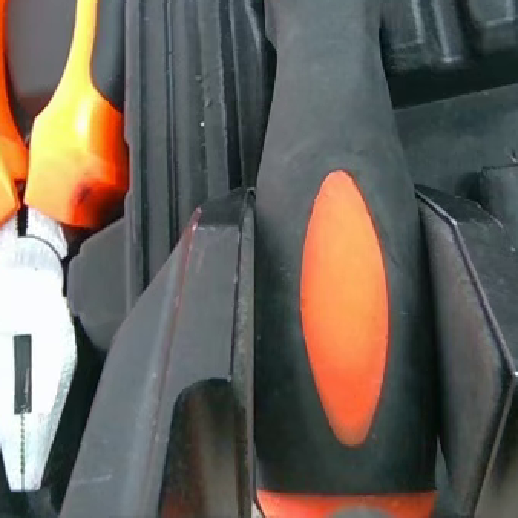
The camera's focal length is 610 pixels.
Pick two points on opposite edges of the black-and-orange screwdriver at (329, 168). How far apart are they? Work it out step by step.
Real span ≈ 2.1 cm
Edge pixels: (259, 168), (405, 168)
Span in pixels = 405 - 259 = 146 px
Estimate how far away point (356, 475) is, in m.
0.071
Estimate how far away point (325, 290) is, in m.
0.076
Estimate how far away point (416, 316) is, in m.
0.076
